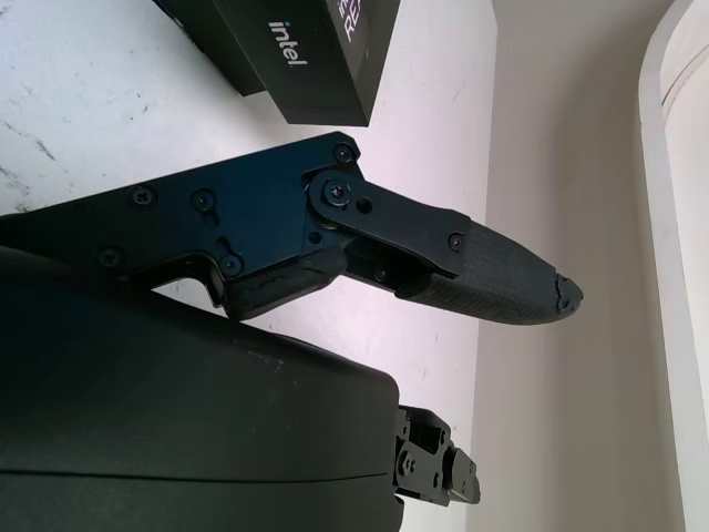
Operator: In this picture, how far from the camera is the surface at 483,384? In inches, please.
Robot: 19.6 inches
Operator: What's the distance to the surface at 487,512 from the camera position? In inches, please.
Robot: 17.6 inches
Operator: Which is farther away in this picture, the surface at 110,88 or the surface at 280,243?
Robot: the surface at 110,88
Operator: How much distance lies between the surface at 524,306 and the surface at 110,88, point to point? In inches, please.
Robot: 6.2 inches
Operator: what depth is the surface at 308,467 at
In inches, please.
Robot: 2.9 inches
Operator: Does the camera see the surface at 199,231 at a greater distance than the surface at 524,306?
Robot: no
Operator: Not the pixel distance, the real one: how far is the surface at 280,243 from the surface at 487,512? In inches, please.
Robot: 18.5 inches
Operator: Could you work out the distance between the surface at 483,384 and the surface at 199,231? In inches, please.
Robot: 18.6 inches
